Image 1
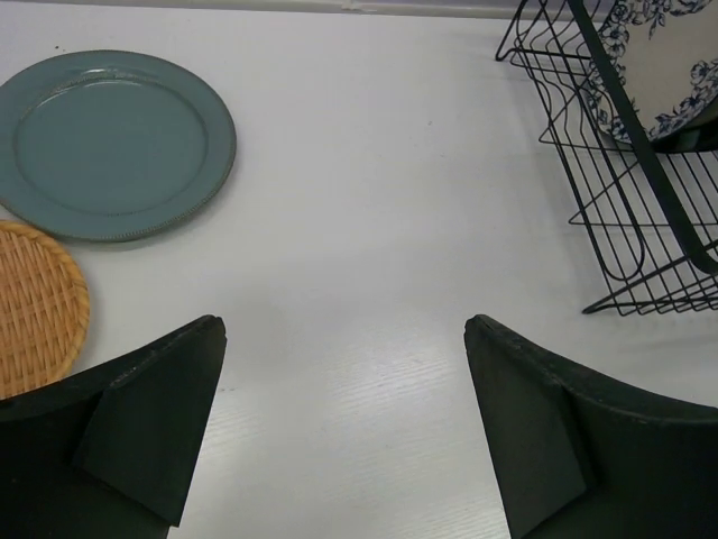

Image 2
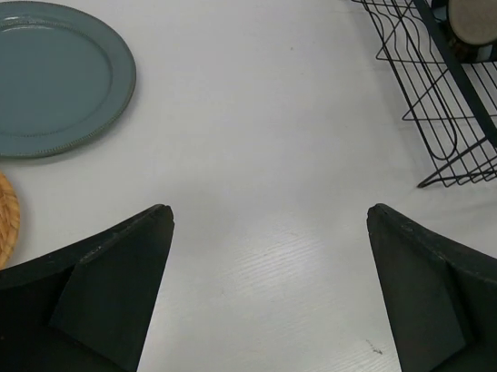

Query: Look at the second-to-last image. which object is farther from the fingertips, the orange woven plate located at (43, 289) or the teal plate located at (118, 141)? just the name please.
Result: teal plate
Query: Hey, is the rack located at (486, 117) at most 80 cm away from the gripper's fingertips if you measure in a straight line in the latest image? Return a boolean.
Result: True
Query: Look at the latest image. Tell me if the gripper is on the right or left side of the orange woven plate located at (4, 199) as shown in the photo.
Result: right
